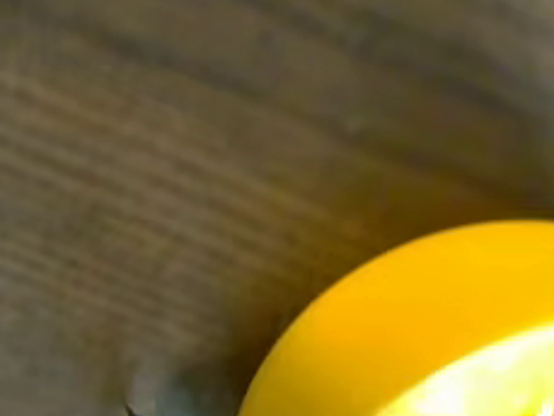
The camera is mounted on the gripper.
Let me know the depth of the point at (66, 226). 0.094 meters
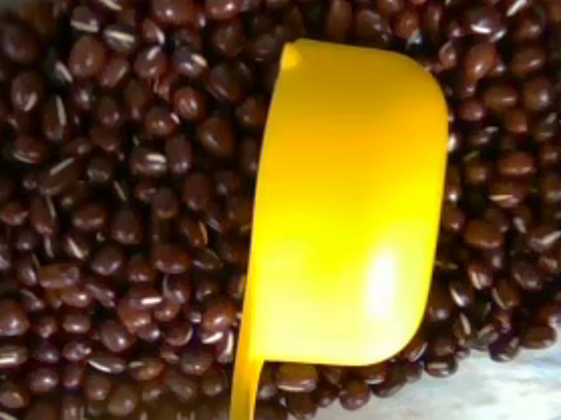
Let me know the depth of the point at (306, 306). 0.105 meters
